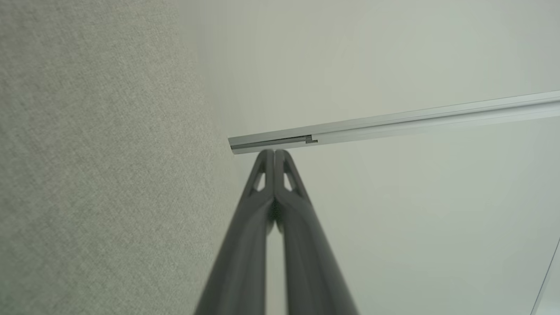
1. The surface at (505, 231) nearer to the lens than the silver metal rail seen at (417, 117)? Answer in JSON.
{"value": false}
2. Say how far the surface at (155, 67) is from the silver metal rail seen at (417, 117). In centimeters, please. Answer in JSON.
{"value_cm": 66.3}
3. Quick one: depth of the surface at (125, 283) (centimeters)? Answer in JSON.
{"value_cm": 18.7}
4. What is the true 3D distance from the surface at (259, 117) to the surface at (32, 79) (centimeters)? Answer in JSON.
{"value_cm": 59.8}
5. What distance separates the surface at (495, 22) from the camera (centimeters)? Answer in JSON.
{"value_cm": 55.0}
6. The surface at (155, 67) or the surface at (115, 176): which one is farther away from the camera? Answer in JSON.
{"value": "surface at (155, 67)"}
7. the depth at the surface at (259, 117) (centimeters)? Answer in JSON.
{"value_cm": 72.6}
8. I'd like to know the distance between the surface at (115, 176) and the surface at (495, 22). In centimeters, please. Answer in JSON.
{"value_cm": 78.2}
